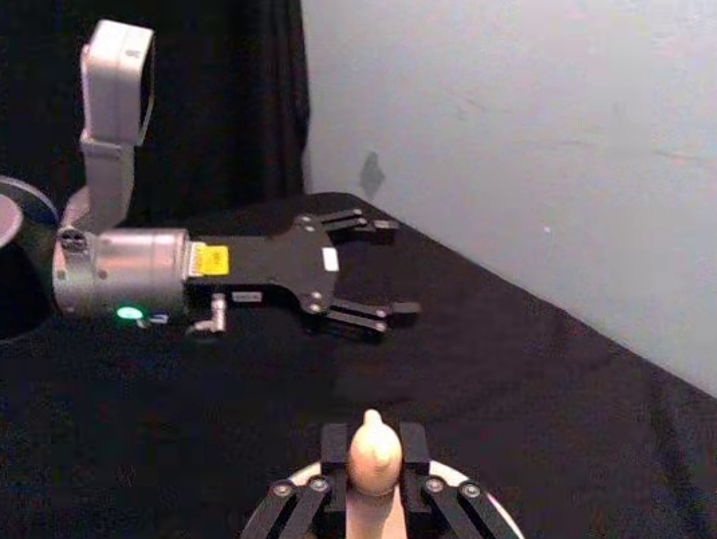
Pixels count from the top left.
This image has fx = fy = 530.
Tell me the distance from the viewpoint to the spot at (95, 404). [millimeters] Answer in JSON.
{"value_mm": 408}

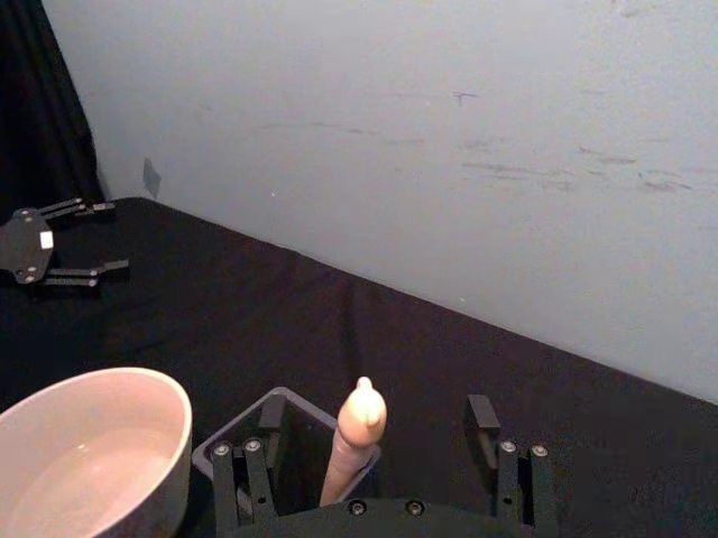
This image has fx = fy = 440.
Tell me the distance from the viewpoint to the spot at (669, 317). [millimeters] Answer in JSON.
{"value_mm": 350}

